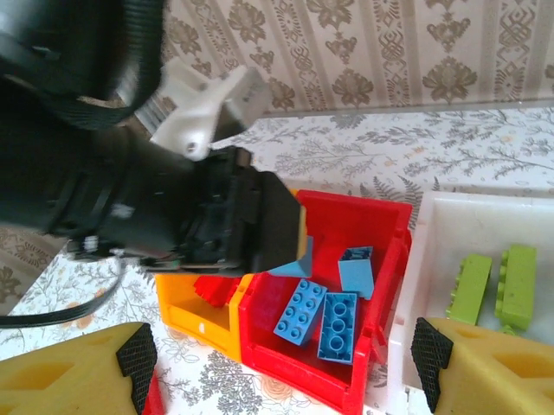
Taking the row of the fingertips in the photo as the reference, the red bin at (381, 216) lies above it.
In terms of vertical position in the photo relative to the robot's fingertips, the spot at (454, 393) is further down.
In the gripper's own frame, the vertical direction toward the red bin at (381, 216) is down.
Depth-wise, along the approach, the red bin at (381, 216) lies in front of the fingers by 22 centimetres.
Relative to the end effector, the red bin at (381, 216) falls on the right.
